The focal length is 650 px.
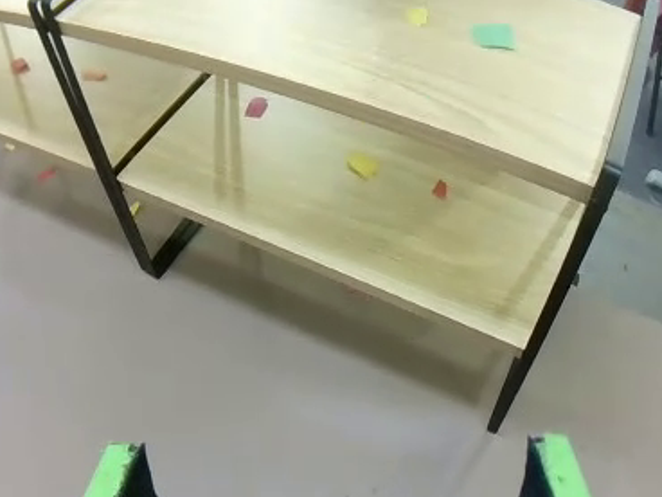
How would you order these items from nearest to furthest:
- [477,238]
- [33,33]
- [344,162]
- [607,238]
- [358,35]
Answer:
[358,35], [477,238], [344,162], [33,33], [607,238]

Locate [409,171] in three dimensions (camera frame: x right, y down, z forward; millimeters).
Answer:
(70, -69, 577)

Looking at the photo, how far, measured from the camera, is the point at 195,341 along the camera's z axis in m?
0.664

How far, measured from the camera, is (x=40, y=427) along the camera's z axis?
1.990 ft

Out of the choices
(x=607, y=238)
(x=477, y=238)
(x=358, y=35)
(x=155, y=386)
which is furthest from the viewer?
(x=607, y=238)

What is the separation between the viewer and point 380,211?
1.810ft

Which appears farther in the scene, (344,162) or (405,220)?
(344,162)

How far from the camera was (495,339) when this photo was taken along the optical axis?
47.9 centimetres

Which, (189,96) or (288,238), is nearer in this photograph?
(288,238)

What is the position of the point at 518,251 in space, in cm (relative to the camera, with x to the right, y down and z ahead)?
(15.5, 0.1, 52.2)

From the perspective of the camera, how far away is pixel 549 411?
603 mm

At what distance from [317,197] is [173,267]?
238mm

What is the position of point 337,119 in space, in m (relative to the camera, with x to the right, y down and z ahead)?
(0.006, -0.124, 0.618)

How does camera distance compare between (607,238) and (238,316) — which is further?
(607,238)

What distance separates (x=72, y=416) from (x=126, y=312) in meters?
0.131

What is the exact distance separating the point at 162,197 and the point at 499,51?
1.056 ft

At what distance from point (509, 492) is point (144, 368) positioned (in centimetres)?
38.4

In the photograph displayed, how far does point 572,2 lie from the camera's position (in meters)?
0.430

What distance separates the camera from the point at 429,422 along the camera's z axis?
603 mm

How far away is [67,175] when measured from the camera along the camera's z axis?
815 mm

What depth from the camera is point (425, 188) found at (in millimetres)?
565

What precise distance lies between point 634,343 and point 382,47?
44.5 cm

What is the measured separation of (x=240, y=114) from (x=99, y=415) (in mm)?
334
